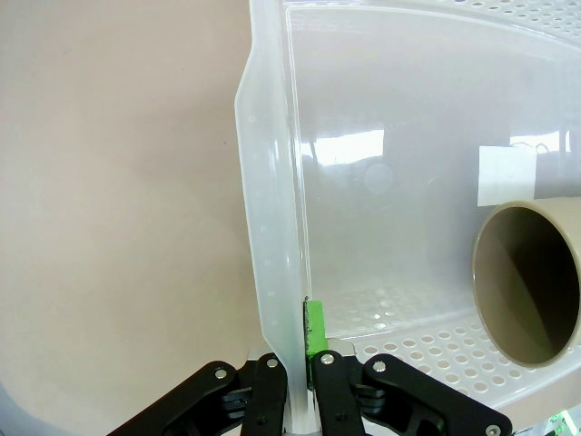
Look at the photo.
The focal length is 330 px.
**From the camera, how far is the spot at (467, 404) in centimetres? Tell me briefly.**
Looks like 7.2 cm.

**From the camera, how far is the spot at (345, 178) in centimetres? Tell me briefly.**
Looks like 18.4 cm.

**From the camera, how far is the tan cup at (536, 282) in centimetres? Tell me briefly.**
Looks like 18.2 cm.

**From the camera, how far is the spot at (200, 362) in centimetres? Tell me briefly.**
Looks like 23.1 cm.

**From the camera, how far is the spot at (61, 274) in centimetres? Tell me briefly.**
Looks like 22.0 cm.

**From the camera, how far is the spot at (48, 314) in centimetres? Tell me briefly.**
Looks like 23.3 cm.

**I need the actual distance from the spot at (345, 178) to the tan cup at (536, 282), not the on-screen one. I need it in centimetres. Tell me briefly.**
approx 15.6 cm

